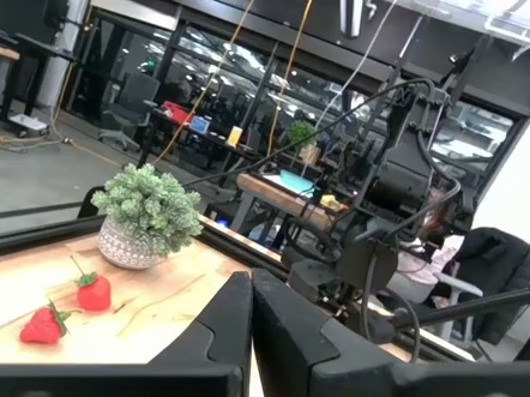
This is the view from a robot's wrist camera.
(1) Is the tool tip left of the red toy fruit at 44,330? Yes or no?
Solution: No.
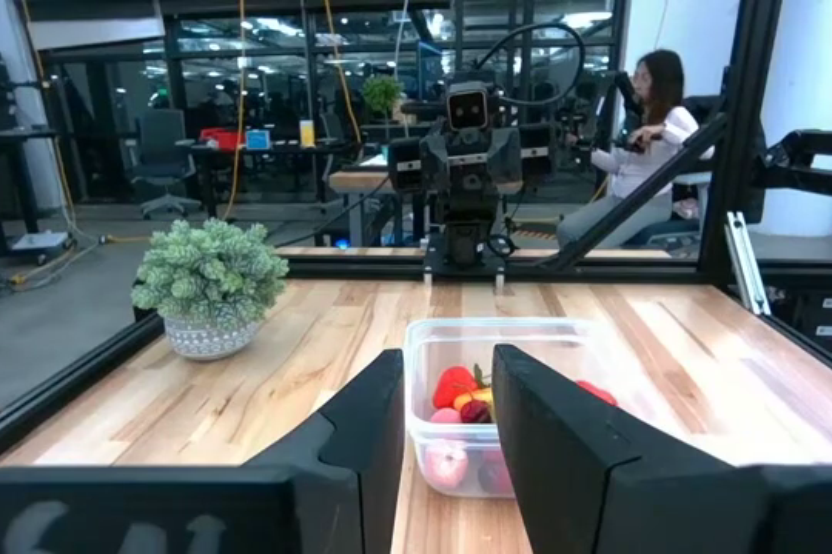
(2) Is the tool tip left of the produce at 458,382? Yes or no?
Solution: Yes.
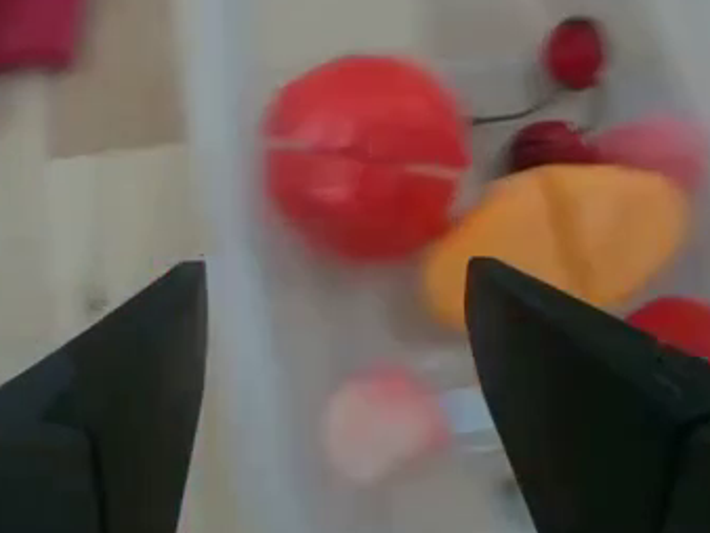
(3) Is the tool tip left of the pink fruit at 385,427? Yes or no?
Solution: Yes.
